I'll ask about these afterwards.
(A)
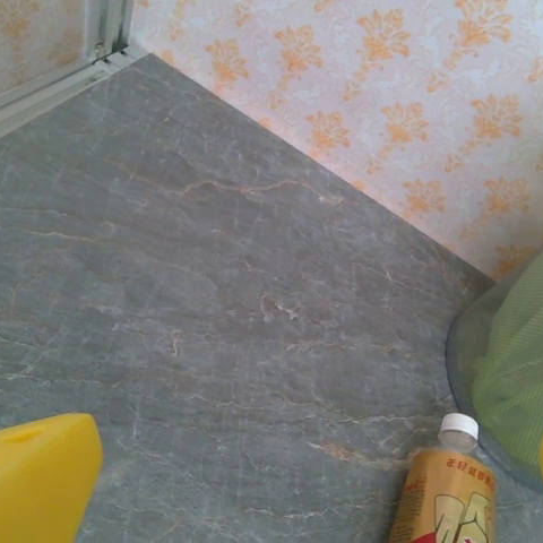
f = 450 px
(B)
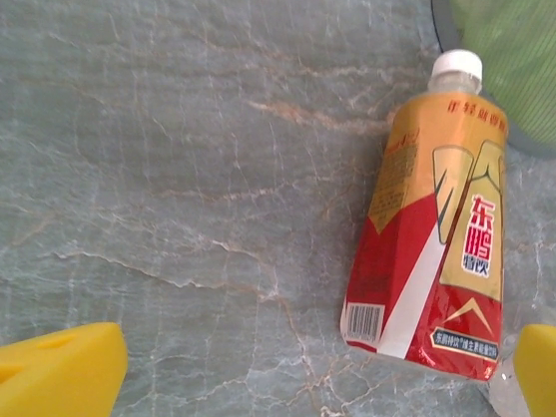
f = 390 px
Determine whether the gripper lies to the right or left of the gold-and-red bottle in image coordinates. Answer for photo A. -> left
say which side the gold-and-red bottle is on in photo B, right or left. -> right
